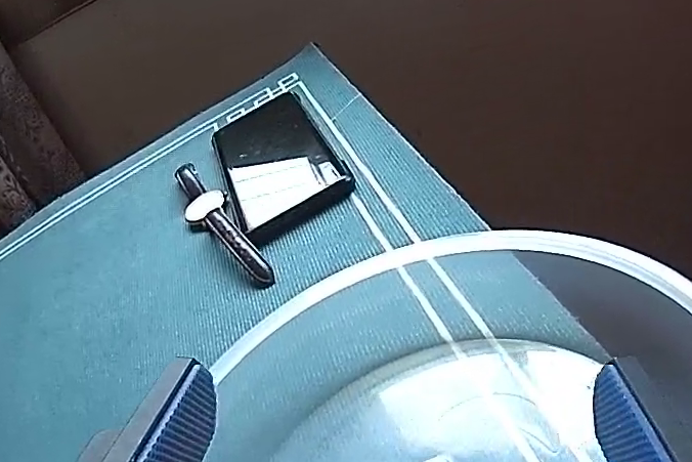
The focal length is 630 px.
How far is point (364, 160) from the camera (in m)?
0.394
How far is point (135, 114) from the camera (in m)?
0.852
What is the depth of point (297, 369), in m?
0.259
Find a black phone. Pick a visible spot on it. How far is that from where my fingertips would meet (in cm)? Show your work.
Where the fingertips would meet: at (413, 372), depth: about 12.9 cm
Black phone: at (282, 172), depth: about 40.2 cm
Ahead = object depth - fingertip depth = 40.2 - 12.9 = 27.3 cm
Right of the fingertips: about -8.3 cm
Down from the fingertips: about -5.3 cm
Straight-line distance = sqrt(ahead^2 + right^2 + down^2) = sqrt(27.3^2 + (-8.3)^2 + (-5.3)^2) = 29.0 cm
